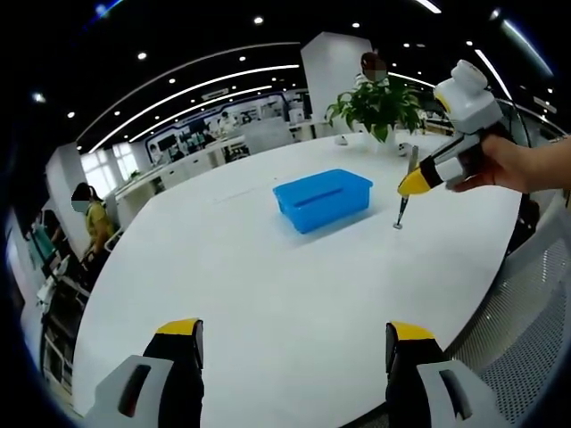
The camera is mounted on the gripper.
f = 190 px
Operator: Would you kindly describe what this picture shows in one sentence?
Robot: A wide-angle view of an office shows a white table with a blue plastic container and a leafy green plant, while a hand at the right holds a white, black and yellow gripper device.
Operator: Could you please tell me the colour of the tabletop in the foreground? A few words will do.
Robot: White
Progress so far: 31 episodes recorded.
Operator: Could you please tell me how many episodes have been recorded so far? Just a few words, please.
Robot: 31 episodes
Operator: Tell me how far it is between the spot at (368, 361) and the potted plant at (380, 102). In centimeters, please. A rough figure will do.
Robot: 70 centimetres.
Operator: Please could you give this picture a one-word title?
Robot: Workspace
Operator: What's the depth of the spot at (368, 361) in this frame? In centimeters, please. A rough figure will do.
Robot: 14 centimetres.
